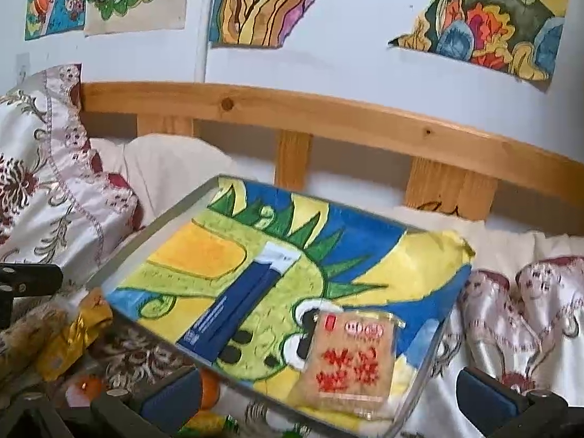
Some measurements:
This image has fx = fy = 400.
In the real world, how wide is the cracker pack at pixel x=351, y=360, in inches? Round it. -> Around 3 inches
Compute the depth of the cracker pack at pixel x=351, y=360 in camera coordinates. (in inches) Round it. -> Around 13 inches
